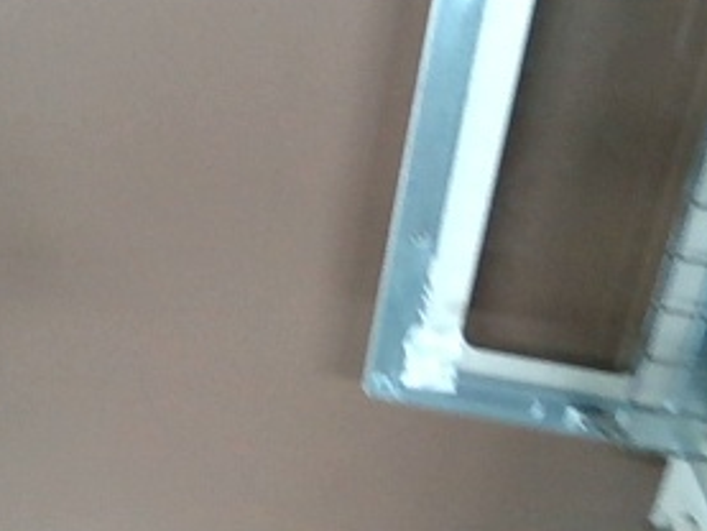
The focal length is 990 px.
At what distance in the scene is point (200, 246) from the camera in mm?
496

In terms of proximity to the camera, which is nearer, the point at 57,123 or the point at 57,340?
the point at 57,123

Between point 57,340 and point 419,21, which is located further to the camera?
point 57,340

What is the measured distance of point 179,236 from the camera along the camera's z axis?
49.4cm

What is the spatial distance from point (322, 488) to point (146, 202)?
0.18 metres

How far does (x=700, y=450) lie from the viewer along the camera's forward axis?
1.534ft

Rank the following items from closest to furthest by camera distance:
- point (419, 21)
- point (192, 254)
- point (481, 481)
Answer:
point (419, 21), point (192, 254), point (481, 481)

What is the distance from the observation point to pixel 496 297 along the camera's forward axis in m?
0.50

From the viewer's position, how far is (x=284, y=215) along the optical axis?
490 mm

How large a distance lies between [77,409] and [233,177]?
160 millimetres

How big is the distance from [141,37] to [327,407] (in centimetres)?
21.3

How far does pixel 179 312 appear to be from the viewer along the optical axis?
509mm

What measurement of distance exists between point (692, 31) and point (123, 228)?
0.29 metres

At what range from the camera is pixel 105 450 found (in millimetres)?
539

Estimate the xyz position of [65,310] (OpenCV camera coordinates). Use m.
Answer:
(-0.152, 0.024, 0.511)

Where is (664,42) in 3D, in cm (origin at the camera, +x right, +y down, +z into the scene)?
(14.1, -10.1, 45.6)

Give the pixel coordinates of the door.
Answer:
(590, 98)

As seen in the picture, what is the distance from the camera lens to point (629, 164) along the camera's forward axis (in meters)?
0.48
